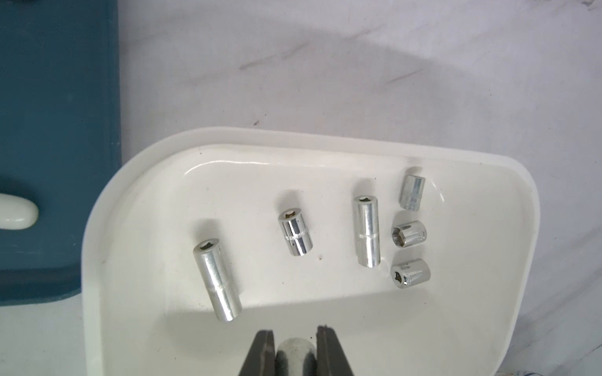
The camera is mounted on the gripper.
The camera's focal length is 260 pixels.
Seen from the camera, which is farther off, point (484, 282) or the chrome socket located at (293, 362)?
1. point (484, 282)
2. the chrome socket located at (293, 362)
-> 1
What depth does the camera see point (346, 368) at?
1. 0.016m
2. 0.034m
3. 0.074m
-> 3
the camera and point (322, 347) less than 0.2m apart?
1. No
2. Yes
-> 2
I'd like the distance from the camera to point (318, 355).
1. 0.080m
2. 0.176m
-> 1
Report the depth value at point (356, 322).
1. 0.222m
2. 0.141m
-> 1
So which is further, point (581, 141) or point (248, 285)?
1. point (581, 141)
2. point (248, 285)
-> 1
